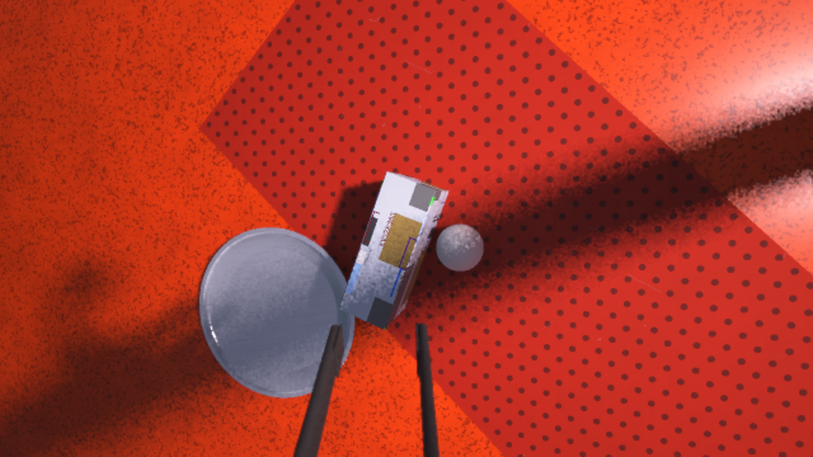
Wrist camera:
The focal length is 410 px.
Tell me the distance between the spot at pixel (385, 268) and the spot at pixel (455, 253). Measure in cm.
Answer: 6.2 centimeters
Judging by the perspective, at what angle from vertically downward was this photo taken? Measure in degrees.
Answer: 15°
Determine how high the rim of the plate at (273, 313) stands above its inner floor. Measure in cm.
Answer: 1.2 centimeters
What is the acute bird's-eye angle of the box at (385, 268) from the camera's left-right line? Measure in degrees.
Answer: 70°
